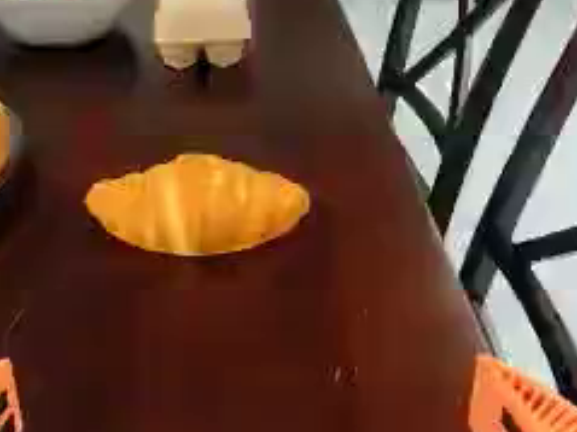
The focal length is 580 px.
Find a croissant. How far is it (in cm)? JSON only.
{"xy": [201, 208], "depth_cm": 35.5}
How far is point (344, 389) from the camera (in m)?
0.29
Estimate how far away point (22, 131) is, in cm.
50.3
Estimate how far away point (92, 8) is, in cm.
60.2
